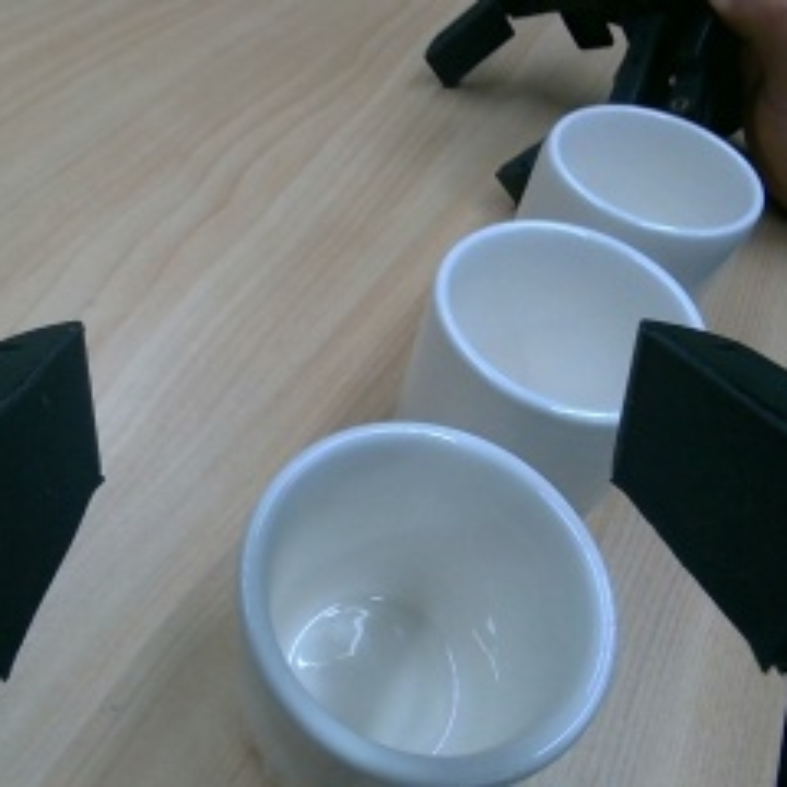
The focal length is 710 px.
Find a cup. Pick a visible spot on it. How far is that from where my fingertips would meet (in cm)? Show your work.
Where the fingertips would meet: pixel (346, 363), depth ≈ 10.8 cm
Cup: pixel (427, 601), depth ≈ 16.8 cm
Forward = object depth − fingertip depth = 16.8 − 10.8 = 6.0 cm
Right of the fingertips ≈ 2.2 cm
Down from the fingertips ≈ 5.4 cm
Distance = √(forward² + right² + down²) = √(6.0² + 2.2² + 5.4²) = 8.4 cm
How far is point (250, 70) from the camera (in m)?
0.348
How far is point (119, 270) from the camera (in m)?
0.254
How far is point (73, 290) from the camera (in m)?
0.246
